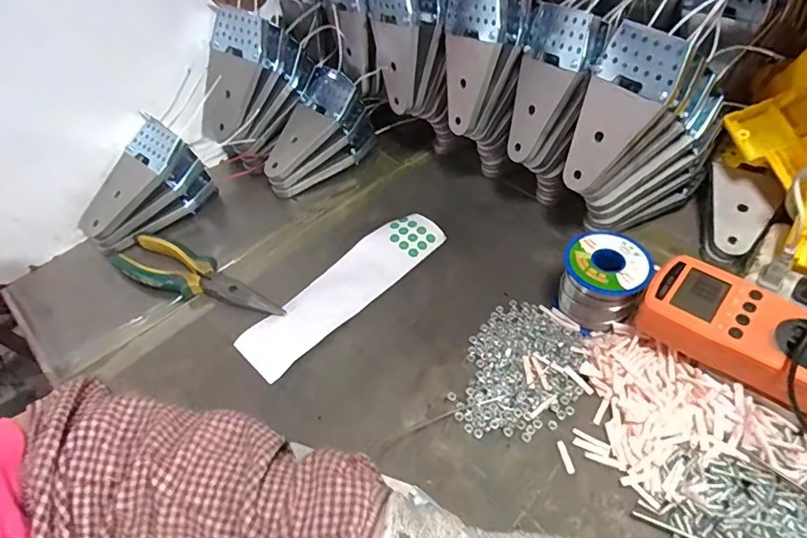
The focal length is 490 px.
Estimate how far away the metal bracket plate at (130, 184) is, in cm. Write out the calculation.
Endpoints: (162, 123), (91, 238)
True size ≈ 14.2 cm
Size in the image = √((162 − 91)² + (238 − 123)²) = 135 px
Depth = focal length × true size / size in the image = 490 × 14.2 / 135 = 51.5 cm
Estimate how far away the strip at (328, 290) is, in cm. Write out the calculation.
Endpoints: (250, 364), (429, 219)
True size ≈ 22.1 cm
Size in the image = √((429 − 250)² + (364 − 219)²) = 230 px
Depth = focal length × true size / size in the image = 490 × 22.1 / 230 = 47.1 cm
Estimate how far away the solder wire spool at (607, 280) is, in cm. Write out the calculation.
Endpoints: (601, 230), (601, 330)
True size ≈ 8.5 cm
Size in the image = 330 − 230 = 100 px
Depth = focal length × true size / size in the image = 490 × 8.5 / 100 = 41.6 cm
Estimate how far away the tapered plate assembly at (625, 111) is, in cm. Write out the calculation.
Endpoints: (647, 26), (583, 196)
True size ≈ 15.3 cm
Size in the image = √((647 − 583)² + (196 − 26)²) = 182 px
Depth = focal length × true size / size in the image = 490 × 15.3 / 182 = 41.2 cm
